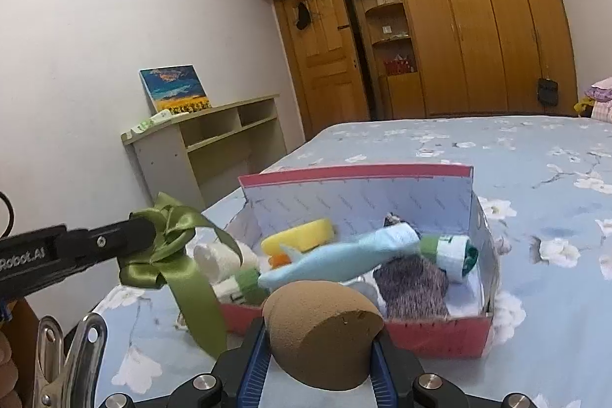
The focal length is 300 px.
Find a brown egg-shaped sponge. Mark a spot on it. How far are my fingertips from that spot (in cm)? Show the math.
Where the fingertips would meet: pixel (322, 330), depth ≈ 12.9 cm
Brown egg-shaped sponge: pixel (325, 335), depth ≈ 9.9 cm
Ahead = object depth - fingertip depth = 9.9 - 12.9 = -3.0 cm
Right of the fingertips ≈ 0.1 cm
Down from the fingertips ≈ -0.7 cm
Total distance = √(ahead² + right² + down²) = √((-3.0)² + 0.1² + (-0.7)²) = 3.1 cm
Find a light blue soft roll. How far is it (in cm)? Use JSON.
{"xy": [334, 258], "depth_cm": 21.6}
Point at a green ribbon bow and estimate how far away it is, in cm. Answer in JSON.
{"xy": [172, 241], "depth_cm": 17.3}
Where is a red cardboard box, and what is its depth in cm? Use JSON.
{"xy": [438, 335], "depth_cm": 19.5}
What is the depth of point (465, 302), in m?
0.245
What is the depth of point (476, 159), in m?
0.598
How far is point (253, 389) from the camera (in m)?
0.083
